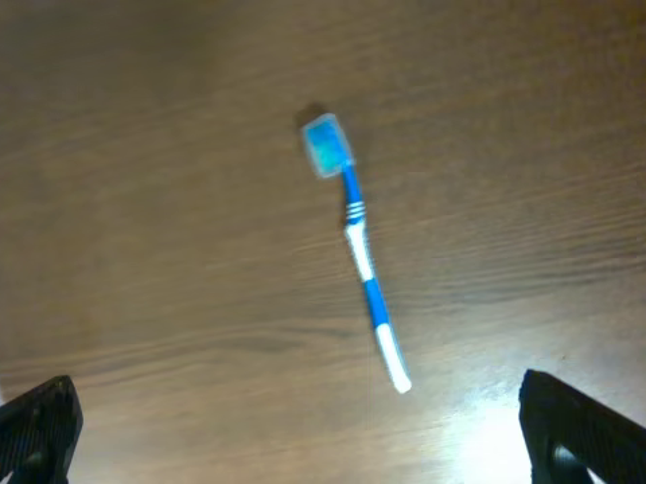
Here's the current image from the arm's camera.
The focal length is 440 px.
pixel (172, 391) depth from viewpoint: 30.9 centimeters
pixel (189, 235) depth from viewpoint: 29.9 centimeters
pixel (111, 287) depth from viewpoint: 30.4 centimeters
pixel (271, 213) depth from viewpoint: 29.7 centimeters
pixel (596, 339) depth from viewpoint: 30.0 centimeters
